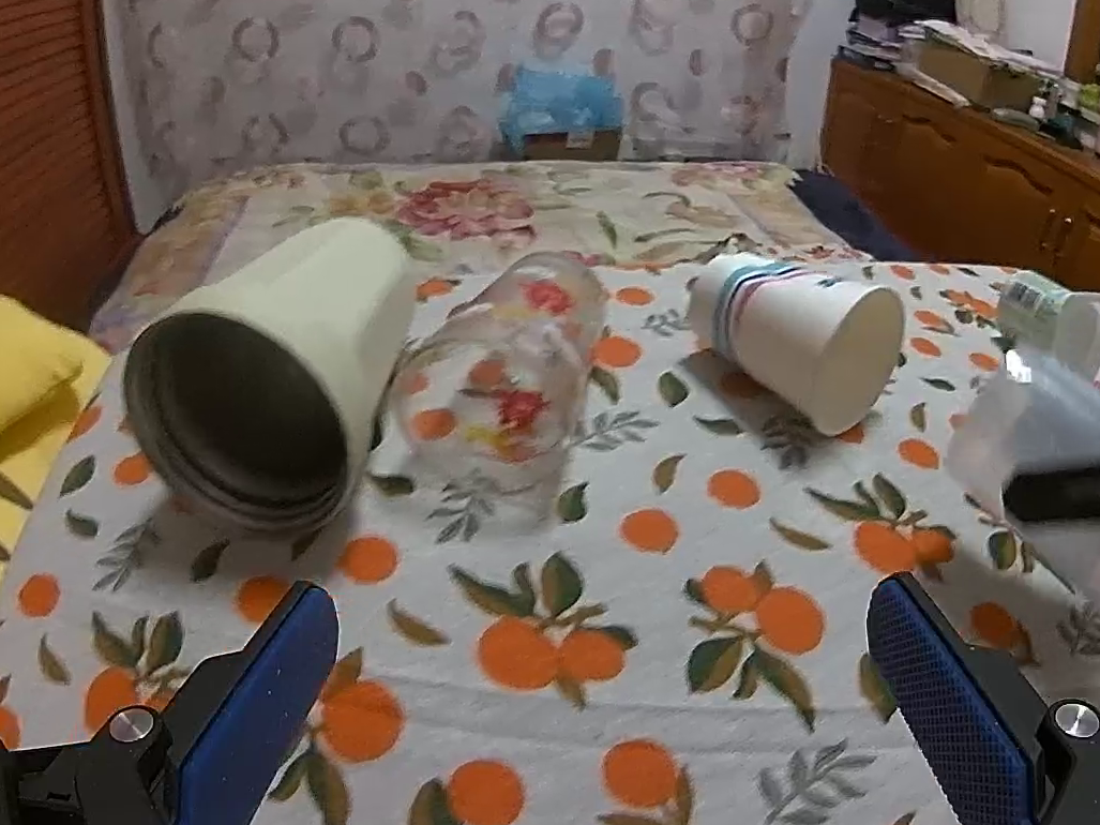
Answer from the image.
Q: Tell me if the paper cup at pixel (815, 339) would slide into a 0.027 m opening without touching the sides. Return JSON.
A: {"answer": false}
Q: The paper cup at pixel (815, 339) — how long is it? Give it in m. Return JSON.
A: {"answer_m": 0.10}
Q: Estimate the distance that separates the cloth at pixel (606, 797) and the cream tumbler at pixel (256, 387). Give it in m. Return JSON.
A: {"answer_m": 0.20}
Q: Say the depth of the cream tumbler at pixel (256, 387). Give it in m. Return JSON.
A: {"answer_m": 0.25}
